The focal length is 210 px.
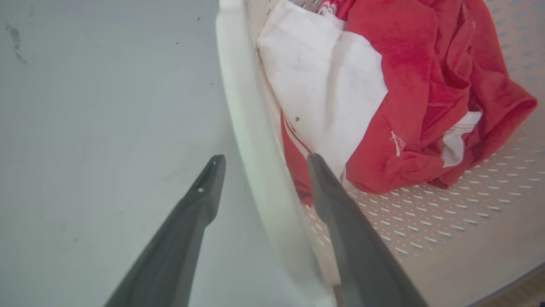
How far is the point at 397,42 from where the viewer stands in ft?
0.574

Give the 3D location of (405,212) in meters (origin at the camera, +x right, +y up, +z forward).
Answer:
(0.122, -0.059, 0.189)

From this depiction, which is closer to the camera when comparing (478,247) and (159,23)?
(478,247)

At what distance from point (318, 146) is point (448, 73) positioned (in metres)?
0.140

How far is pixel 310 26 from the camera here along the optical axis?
0.179 meters

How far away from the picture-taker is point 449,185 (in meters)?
0.208

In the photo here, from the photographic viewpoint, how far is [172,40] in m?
0.217

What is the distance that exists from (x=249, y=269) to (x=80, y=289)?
7.50 inches

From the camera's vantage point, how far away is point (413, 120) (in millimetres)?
190

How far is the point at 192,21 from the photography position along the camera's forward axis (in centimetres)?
21.7

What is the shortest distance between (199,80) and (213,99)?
2.4 cm

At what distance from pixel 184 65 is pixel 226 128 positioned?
0.080 m

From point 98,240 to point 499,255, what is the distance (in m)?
0.350

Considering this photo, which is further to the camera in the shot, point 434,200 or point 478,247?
point 434,200

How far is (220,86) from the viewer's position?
22.9 cm

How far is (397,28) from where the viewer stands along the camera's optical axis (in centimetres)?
17.2

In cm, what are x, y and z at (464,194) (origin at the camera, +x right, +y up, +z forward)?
(18.2, -4.4, 19.0)

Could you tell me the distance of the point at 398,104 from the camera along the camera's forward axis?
184 mm

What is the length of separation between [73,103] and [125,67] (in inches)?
2.68

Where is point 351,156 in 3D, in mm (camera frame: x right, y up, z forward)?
(76, -8, 199)

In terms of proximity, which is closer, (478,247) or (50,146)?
(478,247)
